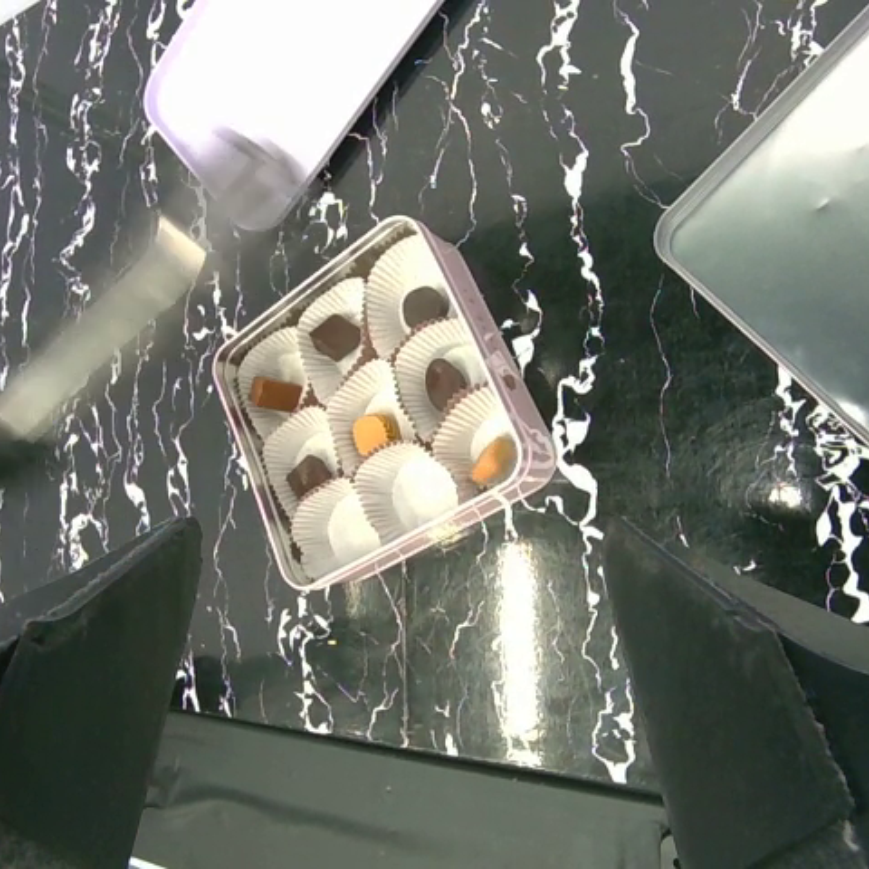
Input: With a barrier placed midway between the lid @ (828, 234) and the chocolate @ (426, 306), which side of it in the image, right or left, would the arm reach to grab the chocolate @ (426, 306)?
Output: left
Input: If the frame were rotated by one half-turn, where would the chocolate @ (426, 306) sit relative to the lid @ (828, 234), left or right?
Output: right
